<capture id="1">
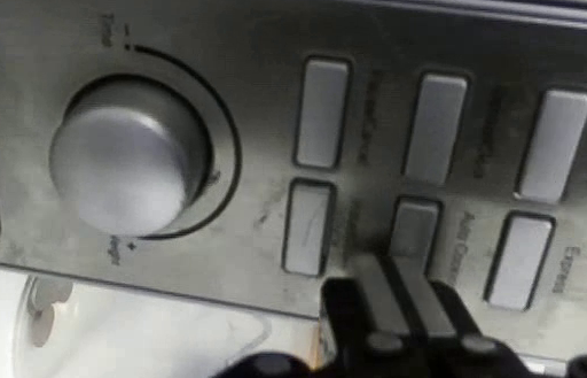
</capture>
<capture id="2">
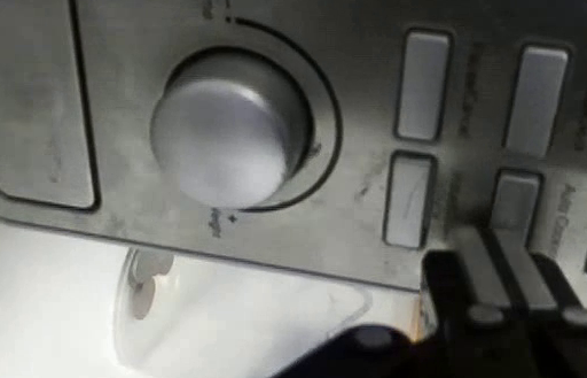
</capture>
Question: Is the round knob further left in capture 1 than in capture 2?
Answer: yes

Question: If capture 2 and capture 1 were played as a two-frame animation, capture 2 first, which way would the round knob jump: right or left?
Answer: left

